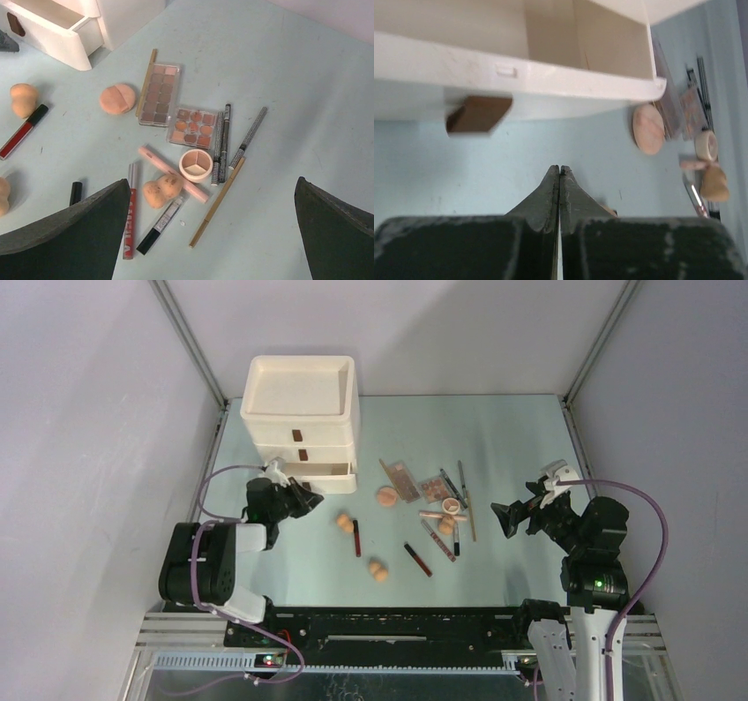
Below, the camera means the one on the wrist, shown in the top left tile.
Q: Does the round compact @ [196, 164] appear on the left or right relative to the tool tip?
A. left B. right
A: A
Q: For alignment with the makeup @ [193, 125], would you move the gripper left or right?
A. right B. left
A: B
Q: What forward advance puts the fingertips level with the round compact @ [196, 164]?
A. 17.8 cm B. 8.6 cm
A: A
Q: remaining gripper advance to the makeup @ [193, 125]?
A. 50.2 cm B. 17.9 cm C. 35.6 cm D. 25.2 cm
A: D
